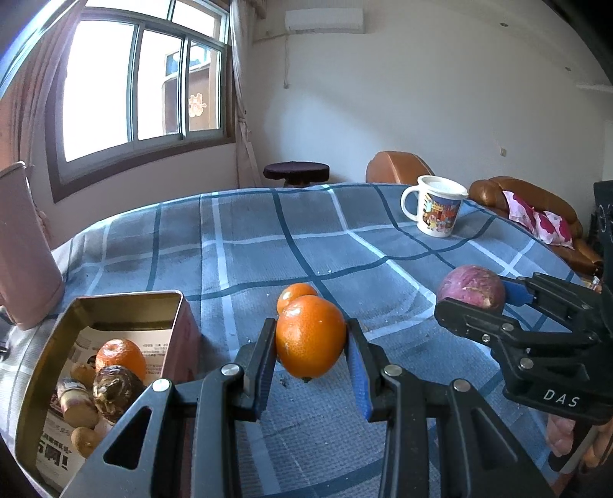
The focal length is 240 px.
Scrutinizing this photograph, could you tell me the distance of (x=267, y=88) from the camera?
1988 millimetres

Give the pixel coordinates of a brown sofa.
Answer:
[544, 197]

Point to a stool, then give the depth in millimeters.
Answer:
(296,172), 1949 millimeters

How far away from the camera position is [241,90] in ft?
5.764

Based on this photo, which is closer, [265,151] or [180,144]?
[180,144]

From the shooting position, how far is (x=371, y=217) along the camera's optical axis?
0.418 meters

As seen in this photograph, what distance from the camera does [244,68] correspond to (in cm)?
164.7

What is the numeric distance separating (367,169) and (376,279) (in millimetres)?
1964

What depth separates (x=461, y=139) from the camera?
1884 mm

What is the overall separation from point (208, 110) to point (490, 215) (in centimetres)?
235.4

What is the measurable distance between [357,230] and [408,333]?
8.98 inches

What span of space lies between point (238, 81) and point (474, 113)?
2.472m

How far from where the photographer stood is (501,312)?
0.356 feet

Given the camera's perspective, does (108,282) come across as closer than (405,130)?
Yes

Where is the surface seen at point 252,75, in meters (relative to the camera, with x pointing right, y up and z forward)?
(-0.610, 2.058, 1.898)

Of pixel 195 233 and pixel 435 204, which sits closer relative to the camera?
pixel 195 233

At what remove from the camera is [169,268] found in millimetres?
278

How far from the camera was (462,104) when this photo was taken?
5.467 feet

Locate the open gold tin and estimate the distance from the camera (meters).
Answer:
(127, 307), 0.173 meters

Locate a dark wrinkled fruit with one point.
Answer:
(113, 389)

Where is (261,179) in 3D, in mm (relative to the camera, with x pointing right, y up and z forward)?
(-519, 929, 2420)
